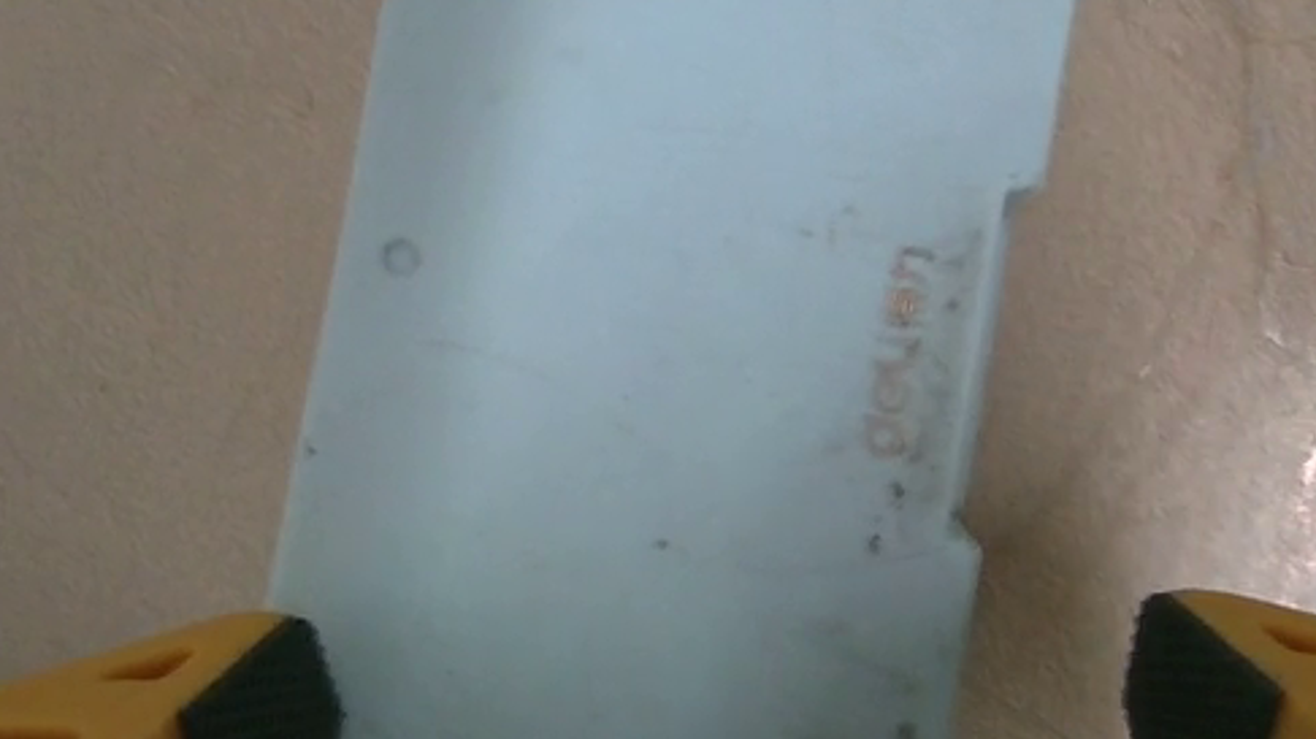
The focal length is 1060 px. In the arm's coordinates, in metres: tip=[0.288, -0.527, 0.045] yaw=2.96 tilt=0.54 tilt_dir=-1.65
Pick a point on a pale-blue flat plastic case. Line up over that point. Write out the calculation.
Pale-blue flat plastic case: pixel (691, 242)
Spot straight below the gripper: (715, 646)
Offset right in the image ≈ -0.002 m
Offset up in the image ≈ 0.036 m
Image right, in the arm's axes = (cos(yaw), sin(yaw)) = (cos(2.96), sin(2.96)) = (-0.984, 0.181)
Image up, in the arm's axes = (-sin(yaw), cos(yaw)) = (-0.181, -0.984)
Move = offset right × image right + offset up × image up = -0.002 × (-0.984, 0.181) + 0.036 × (-0.181, -0.984) = (-0.005, -0.036) m
New position = tip + move = (0.288, -0.527) + (-0.005, -0.036) = (0.283, -0.563) m
Length of the move = √((-0.005)² + (-0.036)²) = 0.036 m
Lined up before moving (within 0.02 m)? 0.036 ≥ 0.02, so no
